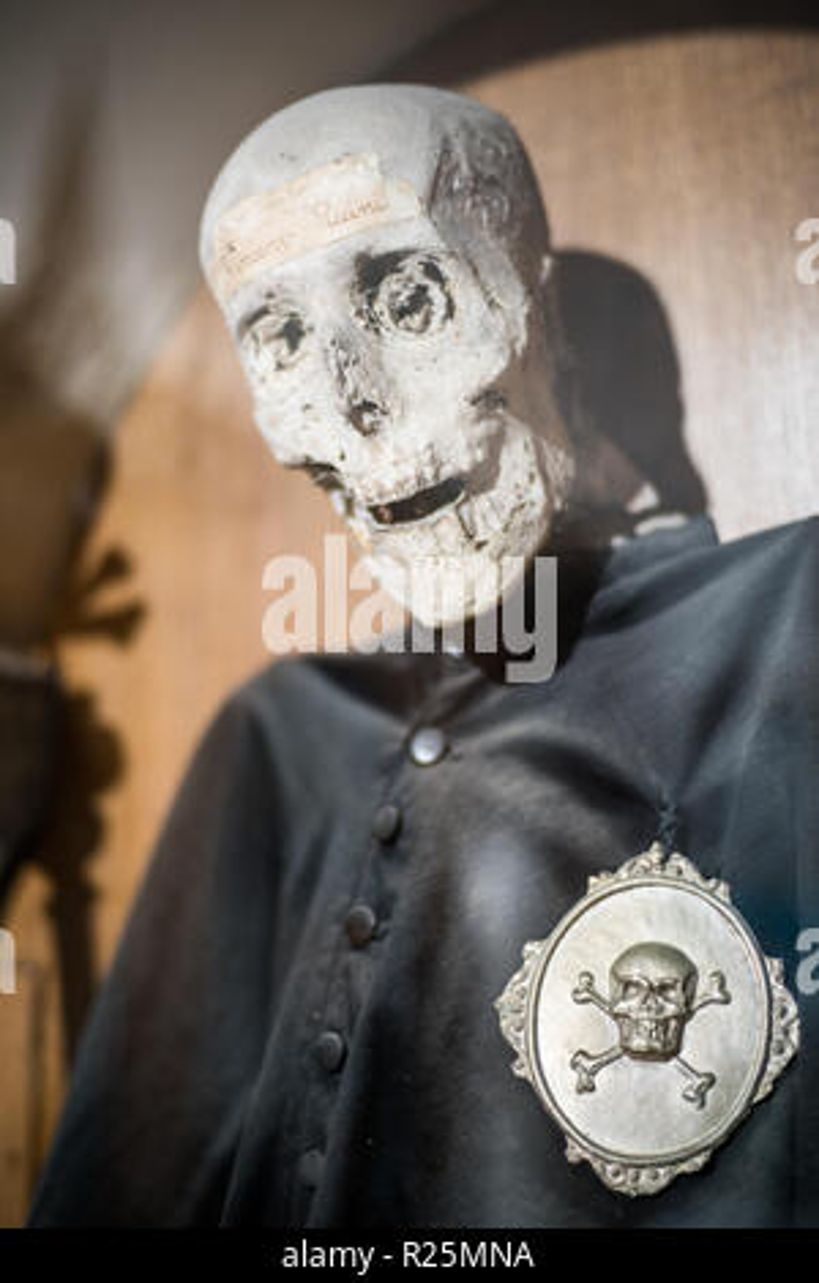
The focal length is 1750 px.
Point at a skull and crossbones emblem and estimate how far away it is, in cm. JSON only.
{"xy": [651, 1014], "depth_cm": 60.3}
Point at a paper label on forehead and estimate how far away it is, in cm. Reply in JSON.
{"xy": [304, 219], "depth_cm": 66.5}
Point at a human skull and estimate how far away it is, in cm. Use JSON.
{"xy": [399, 331], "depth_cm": 67.6}
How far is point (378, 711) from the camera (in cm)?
79.2
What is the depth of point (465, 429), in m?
0.672
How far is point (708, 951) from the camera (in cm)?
60.7
